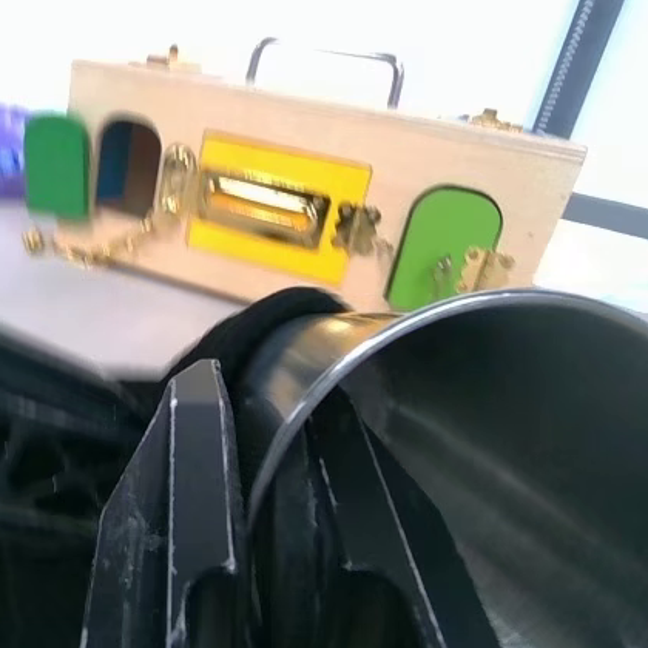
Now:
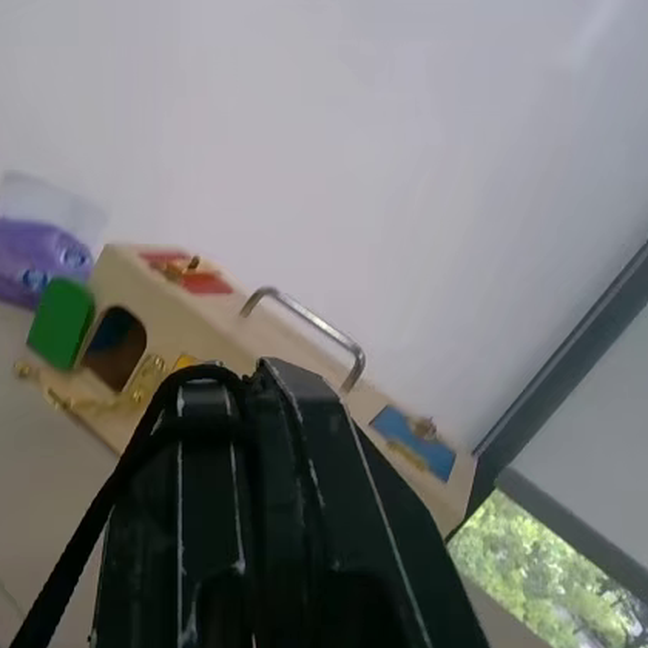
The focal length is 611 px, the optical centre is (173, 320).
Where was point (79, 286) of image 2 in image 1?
[64, 116]
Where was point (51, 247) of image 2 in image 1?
[7, 123]
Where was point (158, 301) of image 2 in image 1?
[155, 91]
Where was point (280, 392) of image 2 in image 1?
on the gripper
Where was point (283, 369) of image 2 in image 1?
on the gripper
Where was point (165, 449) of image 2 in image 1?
on the gripper
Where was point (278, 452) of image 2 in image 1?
on the gripper
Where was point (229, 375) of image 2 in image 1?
on the gripper
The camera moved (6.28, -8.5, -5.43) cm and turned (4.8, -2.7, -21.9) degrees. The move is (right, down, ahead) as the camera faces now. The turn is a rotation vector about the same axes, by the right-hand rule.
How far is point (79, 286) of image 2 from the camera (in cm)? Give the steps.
Same point in image 1: (64, 116)
Lens distortion: small
Without the rotation = (64, 116) rotated by (-4.8, 2.7, 21.9) degrees = (167, 152)
Parallax in y = 152 - 286 = -134 px
Pixels from centre = 152 - 320 = -168 px
Depth = (focal length · move down - pixels from centre · move ahead) / parallax = (611 · (-8.5) - (-168) · (-5.43)) / (-134) = (-5193.5 - 912.24) / (-134) = -6105.74 / (-134) = 45.6 cm
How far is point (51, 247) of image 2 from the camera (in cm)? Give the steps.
Same point in image 1: (7, 123)
Lens distortion: small
Without the rotation = (7, 123) rotated by (-4.8, 2.7, 21.9) degrees = (113, 138)
Parallax in y = 138 - 247 = -109 px
Pixels from centre = 138 - 320 = -182 px
Depth = (focal length · move down - pixels from centre · move ahead) / parallax = (611 · (-8.5) - (-182) · (-5.43)) / (-109) = (-5193.5 - 988.26) / (-109) = -6181.76 / (-109) = 56.7 cm
